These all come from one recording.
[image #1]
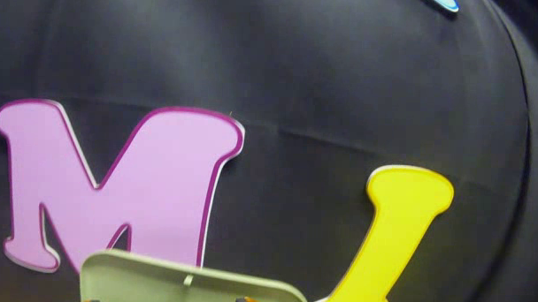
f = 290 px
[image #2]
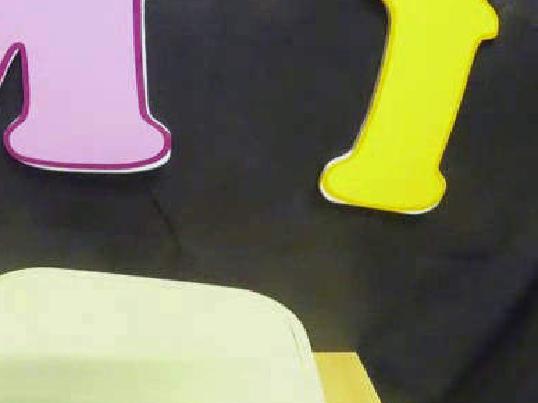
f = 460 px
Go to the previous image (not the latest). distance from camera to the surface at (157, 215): 0.317 m
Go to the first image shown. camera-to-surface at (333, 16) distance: 0.338 m
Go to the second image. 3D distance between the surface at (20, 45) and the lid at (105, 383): 0.299 m
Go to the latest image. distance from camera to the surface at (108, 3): 0.312 m
